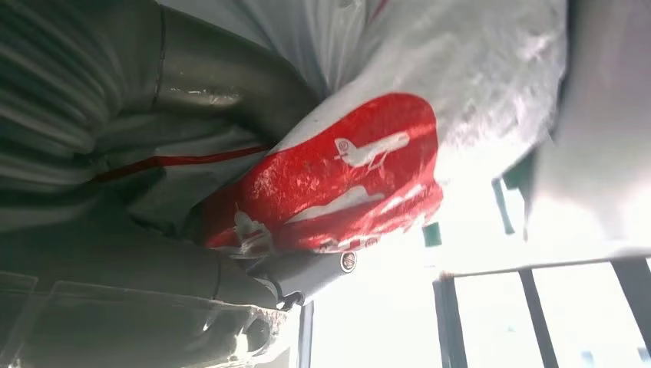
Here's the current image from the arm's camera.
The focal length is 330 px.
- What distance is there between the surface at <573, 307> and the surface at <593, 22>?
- 2.87 m.
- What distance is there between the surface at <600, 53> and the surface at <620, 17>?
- 0.02 m.
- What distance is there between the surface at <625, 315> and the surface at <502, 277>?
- 0.74 m.
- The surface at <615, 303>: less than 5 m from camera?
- Yes.
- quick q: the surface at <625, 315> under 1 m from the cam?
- No.
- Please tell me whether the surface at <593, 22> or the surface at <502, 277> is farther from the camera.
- The surface at <502, 277>.
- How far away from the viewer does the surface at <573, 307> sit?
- 2.33 m.
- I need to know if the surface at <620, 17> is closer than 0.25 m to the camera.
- Yes.
